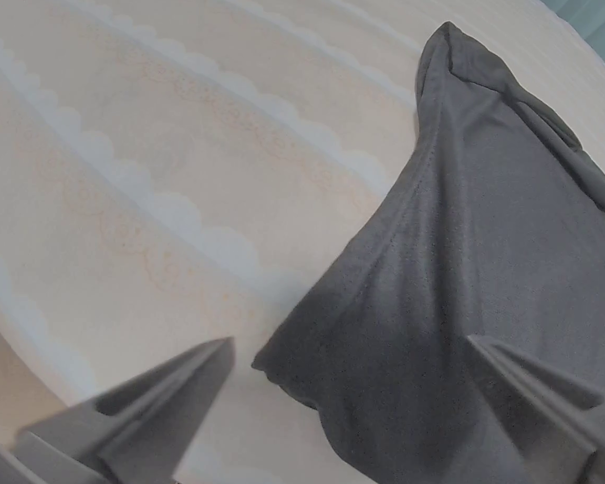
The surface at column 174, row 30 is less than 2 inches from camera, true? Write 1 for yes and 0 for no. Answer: 0
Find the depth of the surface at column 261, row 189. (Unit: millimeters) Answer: 124 millimeters or so.
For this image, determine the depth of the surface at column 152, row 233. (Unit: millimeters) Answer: The surface at column 152, row 233 sits about 110 millimeters away.
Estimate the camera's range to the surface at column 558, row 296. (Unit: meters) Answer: It's roughly 0.130 meters from the lens.
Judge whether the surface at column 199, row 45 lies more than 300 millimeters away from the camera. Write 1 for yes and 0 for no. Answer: 0
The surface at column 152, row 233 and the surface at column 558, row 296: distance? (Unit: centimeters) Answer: About 23.3 centimeters apart.
